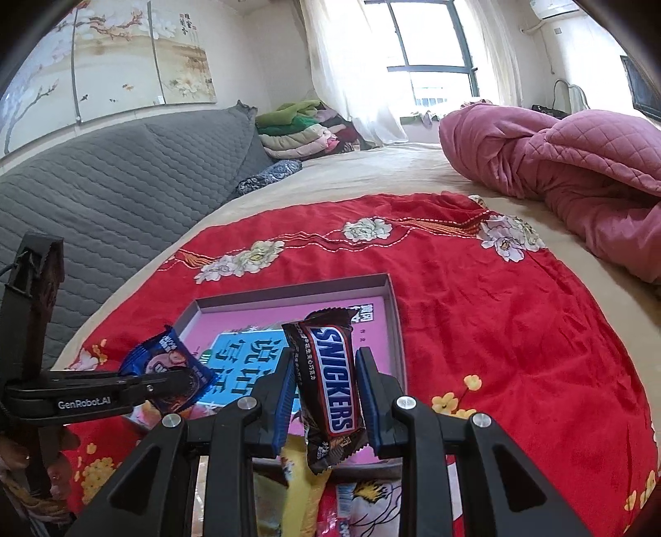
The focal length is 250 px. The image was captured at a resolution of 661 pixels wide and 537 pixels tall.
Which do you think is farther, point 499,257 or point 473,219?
point 473,219

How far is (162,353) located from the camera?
0.16 meters

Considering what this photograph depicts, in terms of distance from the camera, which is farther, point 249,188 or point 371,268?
point 249,188

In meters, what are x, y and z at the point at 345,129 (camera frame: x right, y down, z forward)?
(0.173, -1.501, 2.043)

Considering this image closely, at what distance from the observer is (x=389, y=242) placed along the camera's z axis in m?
0.42

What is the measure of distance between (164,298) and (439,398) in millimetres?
515

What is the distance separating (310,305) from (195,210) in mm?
924

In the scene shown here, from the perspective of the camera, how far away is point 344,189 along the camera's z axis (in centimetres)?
77.4

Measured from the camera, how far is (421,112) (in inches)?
82.86

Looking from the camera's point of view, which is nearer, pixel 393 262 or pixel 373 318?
pixel 373 318

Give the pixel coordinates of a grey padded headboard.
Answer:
(103,198)

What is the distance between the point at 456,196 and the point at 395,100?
8.231ft

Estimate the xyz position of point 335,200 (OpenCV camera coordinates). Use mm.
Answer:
(23, -256, 699)

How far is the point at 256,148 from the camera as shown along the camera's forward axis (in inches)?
59.12

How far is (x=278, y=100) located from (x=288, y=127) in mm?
975

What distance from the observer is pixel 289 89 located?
202.8 centimetres

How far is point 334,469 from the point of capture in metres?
0.13

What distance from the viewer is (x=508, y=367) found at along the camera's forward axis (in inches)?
7.39
